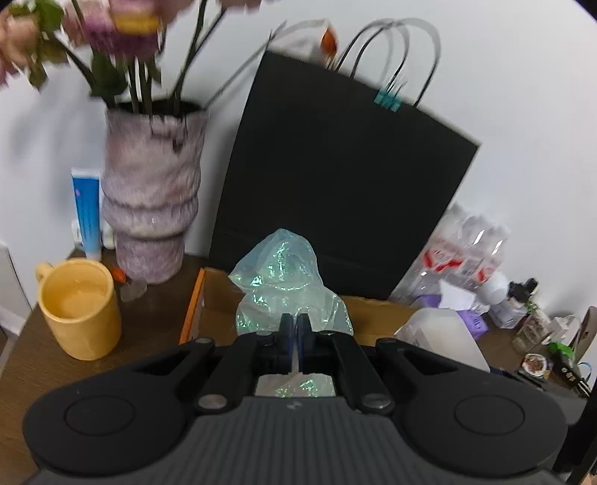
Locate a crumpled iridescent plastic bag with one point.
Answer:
(284,284)

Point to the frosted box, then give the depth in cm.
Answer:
[444,336], 21.1 cm

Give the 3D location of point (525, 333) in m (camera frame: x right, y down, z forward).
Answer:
(0.609, 0.216, 0.527)

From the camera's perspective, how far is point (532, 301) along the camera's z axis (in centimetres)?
57.0

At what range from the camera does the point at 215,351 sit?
8.9 cm

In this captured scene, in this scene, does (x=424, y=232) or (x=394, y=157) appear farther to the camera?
(x=424, y=232)

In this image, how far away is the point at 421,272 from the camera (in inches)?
18.23

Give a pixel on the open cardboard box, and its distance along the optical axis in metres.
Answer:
(216, 295), 0.350 metres

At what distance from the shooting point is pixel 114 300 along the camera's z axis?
255mm

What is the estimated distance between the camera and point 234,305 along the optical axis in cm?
36.3

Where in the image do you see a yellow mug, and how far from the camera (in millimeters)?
[80, 306], 266 millimeters

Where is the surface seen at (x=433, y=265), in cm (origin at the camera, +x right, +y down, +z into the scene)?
(24.1, 2.4, 44.6)

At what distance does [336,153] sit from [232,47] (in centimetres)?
20.7

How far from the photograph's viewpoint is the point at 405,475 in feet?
0.11

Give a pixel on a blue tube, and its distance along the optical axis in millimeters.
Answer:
[88,213], 305 millimeters

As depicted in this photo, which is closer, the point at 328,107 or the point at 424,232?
the point at 328,107

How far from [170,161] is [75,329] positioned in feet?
0.66

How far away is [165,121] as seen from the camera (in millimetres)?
229

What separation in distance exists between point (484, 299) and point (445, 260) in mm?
203

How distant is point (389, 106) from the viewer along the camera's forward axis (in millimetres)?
241

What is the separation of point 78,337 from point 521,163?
2.411 feet

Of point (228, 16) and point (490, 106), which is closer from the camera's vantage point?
point (228, 16)
